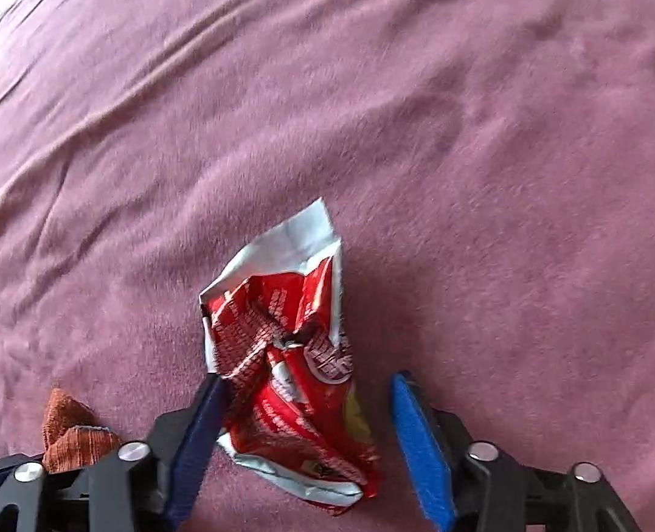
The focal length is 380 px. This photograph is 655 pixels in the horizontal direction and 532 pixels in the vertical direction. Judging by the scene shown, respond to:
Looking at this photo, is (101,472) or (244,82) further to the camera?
(244,82)

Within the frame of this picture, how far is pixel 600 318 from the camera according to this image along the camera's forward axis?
0.353 ft

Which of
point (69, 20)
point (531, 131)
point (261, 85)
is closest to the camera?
point (531, 131)

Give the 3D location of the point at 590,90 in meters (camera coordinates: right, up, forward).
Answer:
(0.125, 0.085, 0.130)

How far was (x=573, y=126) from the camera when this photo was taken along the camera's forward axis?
12.7 cm

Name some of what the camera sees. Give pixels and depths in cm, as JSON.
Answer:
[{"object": "sock", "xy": [72, 425], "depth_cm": 12.6}, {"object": "pink bedspread", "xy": [370, 91], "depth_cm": 14.7}]

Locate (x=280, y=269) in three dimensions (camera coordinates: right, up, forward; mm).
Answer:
(-15, -1, 116)

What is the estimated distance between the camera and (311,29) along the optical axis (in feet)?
0.542

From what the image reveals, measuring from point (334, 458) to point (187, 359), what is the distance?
0.070 m

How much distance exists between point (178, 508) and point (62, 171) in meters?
0.199

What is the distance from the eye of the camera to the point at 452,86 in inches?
5.56

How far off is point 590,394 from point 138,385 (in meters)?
0.176

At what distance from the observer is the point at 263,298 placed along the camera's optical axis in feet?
0.369

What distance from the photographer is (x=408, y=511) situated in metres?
0.105

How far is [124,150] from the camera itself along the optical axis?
16.7 centimetres

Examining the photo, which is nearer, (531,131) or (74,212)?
(531,131)

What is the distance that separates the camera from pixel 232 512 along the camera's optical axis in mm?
116

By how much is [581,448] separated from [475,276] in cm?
7.5
